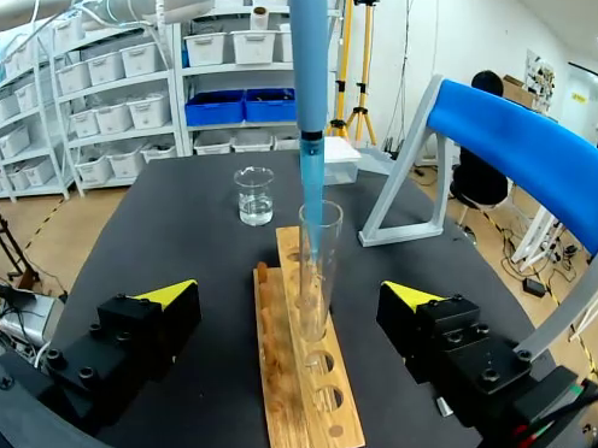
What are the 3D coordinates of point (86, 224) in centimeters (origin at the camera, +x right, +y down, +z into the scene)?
(-164.9, 6.1, 147.0)

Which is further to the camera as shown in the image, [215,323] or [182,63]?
[182,63]

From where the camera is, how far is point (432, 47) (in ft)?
6.254

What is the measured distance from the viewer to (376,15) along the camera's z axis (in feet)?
5.466

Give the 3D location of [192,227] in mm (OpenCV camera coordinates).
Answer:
(-186, 8, 419)

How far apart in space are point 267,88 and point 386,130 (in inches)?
51.51

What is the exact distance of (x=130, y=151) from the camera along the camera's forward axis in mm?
1861

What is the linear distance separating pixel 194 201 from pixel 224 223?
0.340 ft

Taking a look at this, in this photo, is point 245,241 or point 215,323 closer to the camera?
point 215,323

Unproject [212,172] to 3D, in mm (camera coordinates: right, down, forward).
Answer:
(-209, -121, 582)

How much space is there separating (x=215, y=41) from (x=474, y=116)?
171.3 cm

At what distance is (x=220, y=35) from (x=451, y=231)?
5.623ft

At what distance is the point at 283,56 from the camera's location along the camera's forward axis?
4.707ft

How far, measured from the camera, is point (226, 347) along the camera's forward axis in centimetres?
25.6

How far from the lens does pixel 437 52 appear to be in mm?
1942

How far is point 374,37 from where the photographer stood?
1814 mm

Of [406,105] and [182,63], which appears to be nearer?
[182,63]

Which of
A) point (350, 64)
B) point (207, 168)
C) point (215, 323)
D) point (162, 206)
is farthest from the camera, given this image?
point (350, 64)

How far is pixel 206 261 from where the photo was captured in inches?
14.15

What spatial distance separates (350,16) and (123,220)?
1.700 metres

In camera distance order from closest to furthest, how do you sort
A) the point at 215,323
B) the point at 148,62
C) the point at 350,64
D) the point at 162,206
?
the point at 215,323 → the point at 162,206 → the point at 148,62 → the point at 350,64

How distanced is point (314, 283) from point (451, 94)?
268 millimetres

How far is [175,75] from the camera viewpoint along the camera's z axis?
4.489ft
